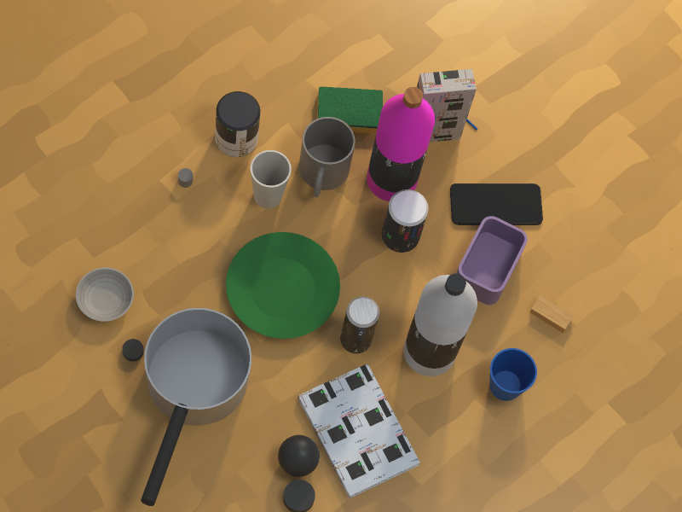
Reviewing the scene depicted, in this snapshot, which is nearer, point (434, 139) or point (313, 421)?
point (313, 421)

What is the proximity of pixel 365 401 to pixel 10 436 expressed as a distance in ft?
1.878

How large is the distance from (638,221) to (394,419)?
1.867 ft

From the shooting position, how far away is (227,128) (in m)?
2.961

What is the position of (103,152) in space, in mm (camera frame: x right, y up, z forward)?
(-406, 177, 3041)

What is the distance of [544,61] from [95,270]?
88.8 centimetres

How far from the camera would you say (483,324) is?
2978 mm

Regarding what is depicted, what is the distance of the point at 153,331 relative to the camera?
2.826 m

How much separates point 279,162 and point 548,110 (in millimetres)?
512

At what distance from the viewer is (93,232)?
2.984m

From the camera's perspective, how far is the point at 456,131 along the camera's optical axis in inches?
121.06

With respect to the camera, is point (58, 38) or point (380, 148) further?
point (58, 38)

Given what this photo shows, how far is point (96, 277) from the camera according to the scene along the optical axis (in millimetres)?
2941

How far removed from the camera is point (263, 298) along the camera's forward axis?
296.0 cm

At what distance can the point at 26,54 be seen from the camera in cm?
310.0

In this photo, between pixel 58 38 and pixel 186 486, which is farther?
pixel 58 38

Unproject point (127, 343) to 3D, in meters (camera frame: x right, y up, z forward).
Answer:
(-0.349, -0.143, 2.901)
